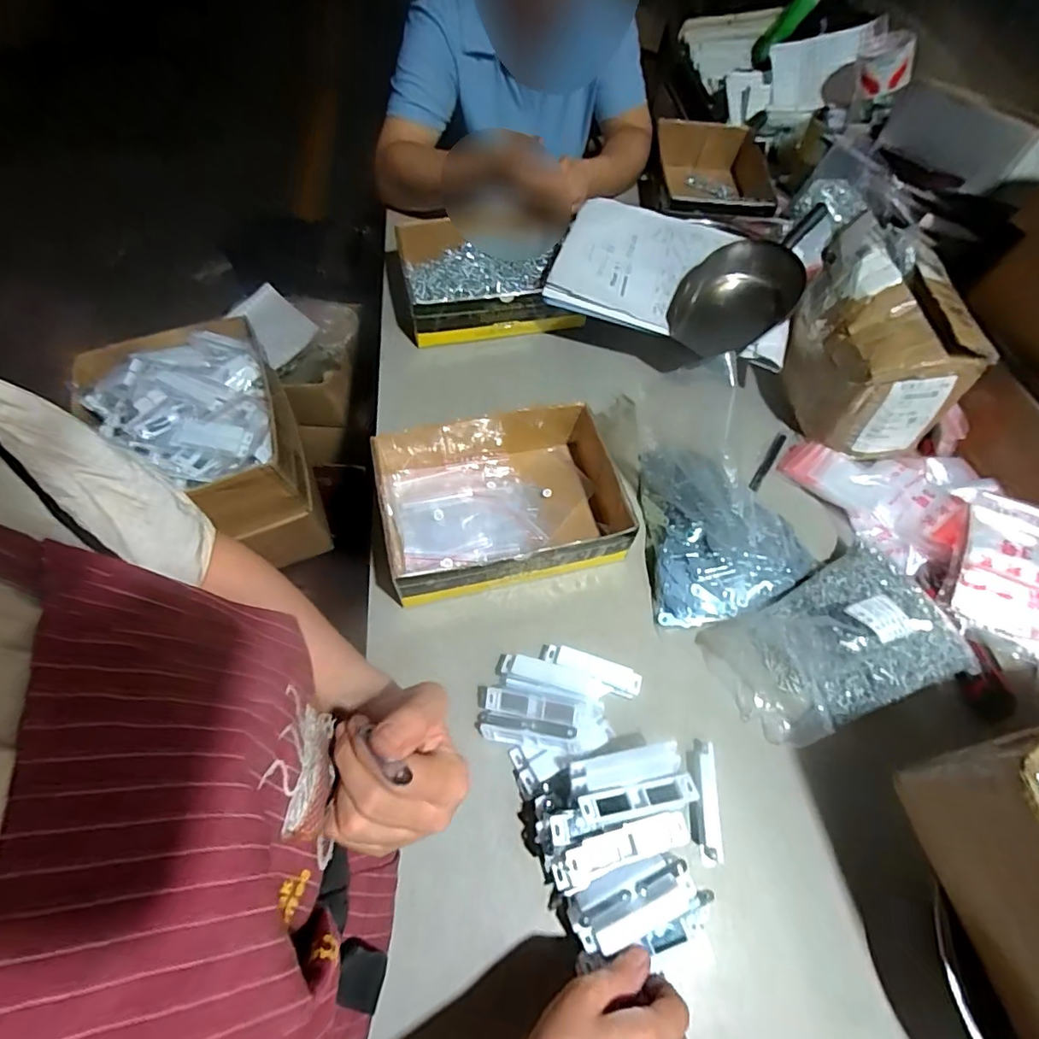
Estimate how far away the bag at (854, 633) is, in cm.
53.0
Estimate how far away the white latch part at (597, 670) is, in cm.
52.6
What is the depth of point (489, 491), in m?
0.554
